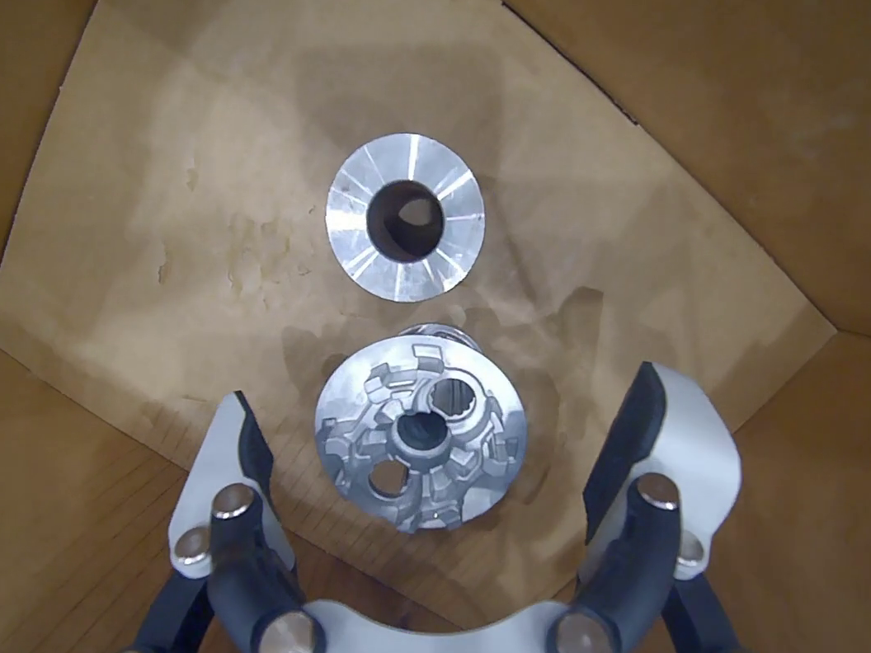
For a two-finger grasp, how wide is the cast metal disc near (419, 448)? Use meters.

~0.054 meters

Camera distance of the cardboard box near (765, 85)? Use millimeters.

~73 millimeters

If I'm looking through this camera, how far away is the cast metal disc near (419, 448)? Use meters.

~0.105 meters

